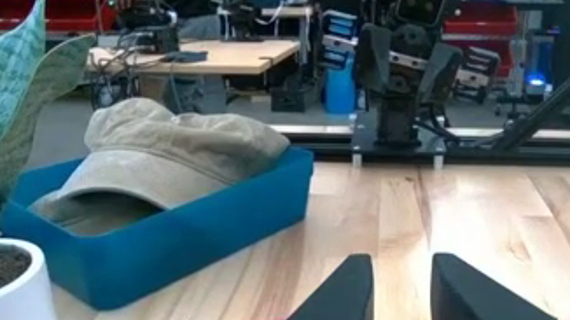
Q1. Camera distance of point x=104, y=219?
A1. 496 mm.

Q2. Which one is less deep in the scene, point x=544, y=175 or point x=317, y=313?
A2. Point x=317, y=313.

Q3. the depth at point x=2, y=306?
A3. 339 mm.

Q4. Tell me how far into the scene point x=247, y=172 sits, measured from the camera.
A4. 584 mm.

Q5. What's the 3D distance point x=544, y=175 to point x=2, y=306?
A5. 612 mm.

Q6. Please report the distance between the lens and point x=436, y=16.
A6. 564 mm.

